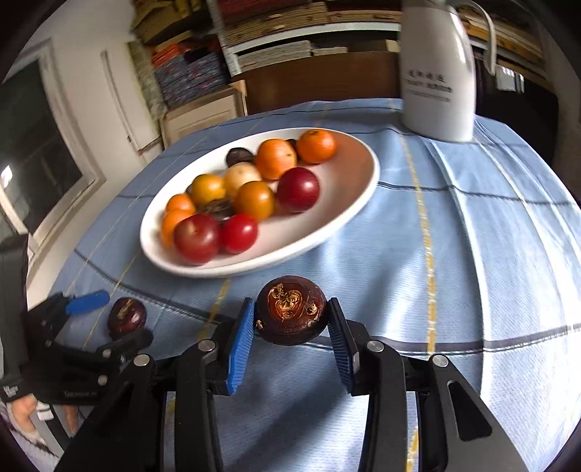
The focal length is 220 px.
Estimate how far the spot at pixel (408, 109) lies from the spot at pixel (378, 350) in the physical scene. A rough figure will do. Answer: 39 cm.
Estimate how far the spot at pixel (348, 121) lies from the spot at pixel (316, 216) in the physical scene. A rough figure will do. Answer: 30 cm.
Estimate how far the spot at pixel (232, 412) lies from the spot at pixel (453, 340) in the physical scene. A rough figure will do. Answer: 14 cm.
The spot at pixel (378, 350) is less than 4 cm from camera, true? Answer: No.
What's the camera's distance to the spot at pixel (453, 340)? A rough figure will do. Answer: 10 cm.
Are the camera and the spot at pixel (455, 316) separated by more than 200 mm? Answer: No.
